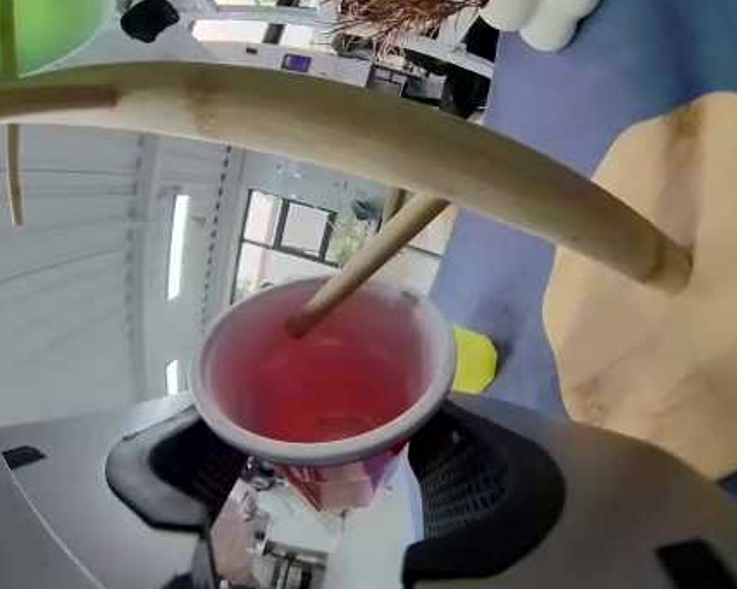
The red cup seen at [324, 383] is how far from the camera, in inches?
About 4.1 in.
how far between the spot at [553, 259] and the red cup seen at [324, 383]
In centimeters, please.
About 16.8 cm.
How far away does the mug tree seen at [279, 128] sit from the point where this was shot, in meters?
About 0.048 m.
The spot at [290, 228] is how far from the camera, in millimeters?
About 4152 mm.
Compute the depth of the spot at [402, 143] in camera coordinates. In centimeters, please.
About 5.1 cm.
